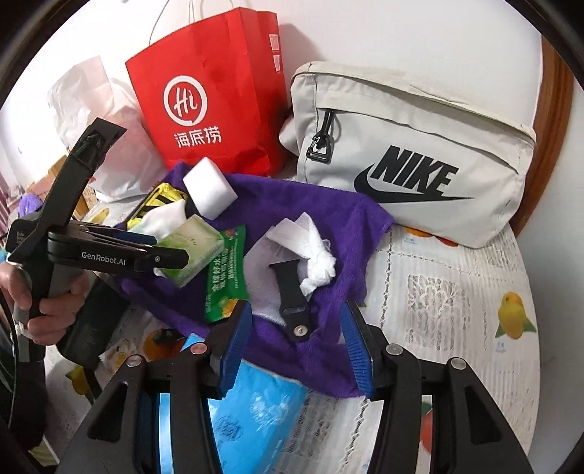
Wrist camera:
Would you say the red paper bag at pixel [211, 94] or the grey Nike bag at pixel [412, 153] is farther from the camera?
A: the grey Nike bag B: the red paper bag
=> B
Would you say the point at [164, 214] or the point at [352, 314] is farther from the camera?
A: the point at [352, 314] B: the point at [164, 214]
=> B
Would you say the point at [279, 134] or the point at [458, 293] is farther from the camera?
A: the point at [458, 293] B: the point at [279, 134]
=> B
